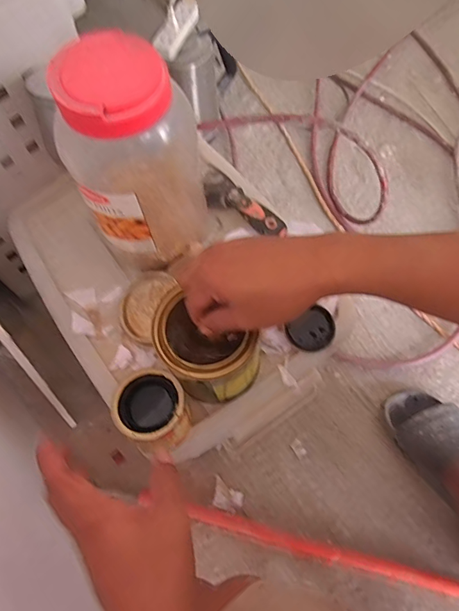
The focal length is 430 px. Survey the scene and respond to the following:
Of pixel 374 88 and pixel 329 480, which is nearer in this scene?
pixel 329 480

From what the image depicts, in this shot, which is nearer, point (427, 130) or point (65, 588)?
point (65, 588)

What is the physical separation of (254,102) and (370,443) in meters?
0.846

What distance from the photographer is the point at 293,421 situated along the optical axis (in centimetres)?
76.1

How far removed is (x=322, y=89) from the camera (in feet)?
3.579

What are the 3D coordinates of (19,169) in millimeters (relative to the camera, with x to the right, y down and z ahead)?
(-308, -200, 628)

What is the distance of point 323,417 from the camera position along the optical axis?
0.763 metres

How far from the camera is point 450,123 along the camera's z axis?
1.049 m

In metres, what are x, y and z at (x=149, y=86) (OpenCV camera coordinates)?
(-0.072, -0.197, 0.385)

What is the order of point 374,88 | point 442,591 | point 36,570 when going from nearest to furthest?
point 36,570 → point 442,591 → point 374,88

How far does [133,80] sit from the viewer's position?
38.3 cm

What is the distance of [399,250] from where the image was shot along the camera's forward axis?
29.9 cm

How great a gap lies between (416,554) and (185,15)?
1.038 m

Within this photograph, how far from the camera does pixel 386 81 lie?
1120mm

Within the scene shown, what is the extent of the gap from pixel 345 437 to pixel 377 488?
0.093 metres

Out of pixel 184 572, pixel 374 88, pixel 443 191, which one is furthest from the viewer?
pixel 374 88

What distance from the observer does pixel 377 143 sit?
1035 millimetres

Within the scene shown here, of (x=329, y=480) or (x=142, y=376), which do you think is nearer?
(x=142, y=376)

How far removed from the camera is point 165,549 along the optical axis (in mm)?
280

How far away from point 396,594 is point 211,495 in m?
0.310

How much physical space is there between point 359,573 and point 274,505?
155 millimetres

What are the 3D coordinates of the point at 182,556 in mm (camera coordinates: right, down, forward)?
(-31, 166, 283)

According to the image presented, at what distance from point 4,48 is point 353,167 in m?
0.742
